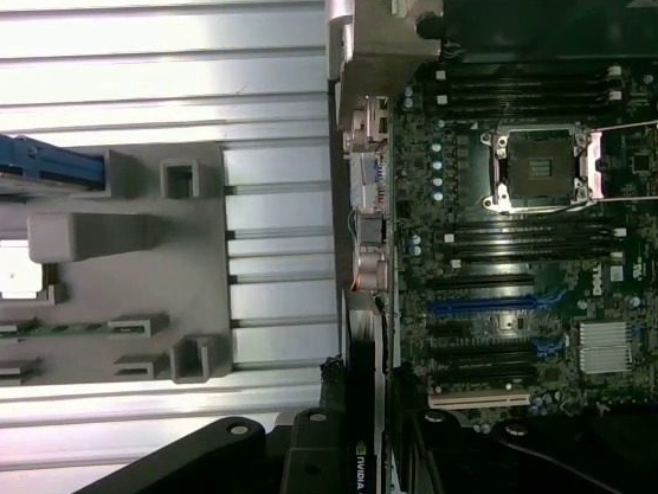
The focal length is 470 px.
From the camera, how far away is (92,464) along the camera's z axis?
0.433 meters

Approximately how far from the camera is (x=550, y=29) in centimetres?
30.8

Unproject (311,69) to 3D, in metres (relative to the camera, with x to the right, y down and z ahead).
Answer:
(-0.015, -0.157, 0.409)

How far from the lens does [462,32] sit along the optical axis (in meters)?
0.313

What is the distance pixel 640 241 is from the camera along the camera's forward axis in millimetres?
398

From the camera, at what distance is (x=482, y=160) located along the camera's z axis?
39.4 centimetres

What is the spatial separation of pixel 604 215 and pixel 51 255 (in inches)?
16.58

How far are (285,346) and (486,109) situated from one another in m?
0.273

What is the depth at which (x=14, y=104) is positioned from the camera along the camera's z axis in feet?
1.369

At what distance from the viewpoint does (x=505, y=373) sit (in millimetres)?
404

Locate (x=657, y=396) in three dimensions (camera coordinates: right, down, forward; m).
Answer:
(0.297, 0.135, 0.407)

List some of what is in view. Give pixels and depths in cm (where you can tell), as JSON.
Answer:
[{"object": "motherboard", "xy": [524, 256], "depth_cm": 39.8}, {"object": "gpu", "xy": [359, 473]}]

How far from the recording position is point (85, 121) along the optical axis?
41.6 cm

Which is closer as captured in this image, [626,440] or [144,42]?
[626,440]

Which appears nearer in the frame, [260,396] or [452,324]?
[452,324]

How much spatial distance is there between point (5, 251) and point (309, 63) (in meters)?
0.305

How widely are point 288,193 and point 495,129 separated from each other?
0.617 feet
